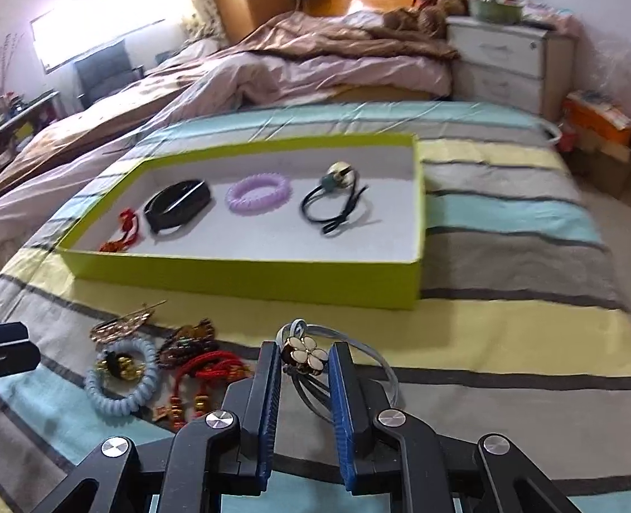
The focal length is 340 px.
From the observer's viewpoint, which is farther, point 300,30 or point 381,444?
point 300,30

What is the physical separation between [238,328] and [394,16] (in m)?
1.47

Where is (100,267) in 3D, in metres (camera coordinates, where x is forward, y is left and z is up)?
(0.217, 0.158, -0.007)

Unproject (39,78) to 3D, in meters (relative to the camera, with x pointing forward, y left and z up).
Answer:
(1.815, 2.199, 1.473)

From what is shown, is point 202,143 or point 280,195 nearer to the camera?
point 280,195

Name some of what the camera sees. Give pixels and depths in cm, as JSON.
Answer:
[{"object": "striped bedspread", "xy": [499, 339], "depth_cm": 14.9}, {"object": "white flower charm", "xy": [304, 357], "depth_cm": 11.7}]

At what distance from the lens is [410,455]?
0.203 feet

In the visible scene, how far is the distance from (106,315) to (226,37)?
2.93 meters

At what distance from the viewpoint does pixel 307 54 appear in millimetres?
982

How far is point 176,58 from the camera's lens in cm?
224.9

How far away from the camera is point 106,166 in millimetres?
659

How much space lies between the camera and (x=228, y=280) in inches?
7.39

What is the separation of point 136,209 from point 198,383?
0.23 m

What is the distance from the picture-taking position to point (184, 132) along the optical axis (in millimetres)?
467

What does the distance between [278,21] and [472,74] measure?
153.2cm

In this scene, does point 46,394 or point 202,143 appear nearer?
point 46,394

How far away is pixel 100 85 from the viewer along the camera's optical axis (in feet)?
6.66

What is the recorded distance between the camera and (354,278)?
0.540 ft
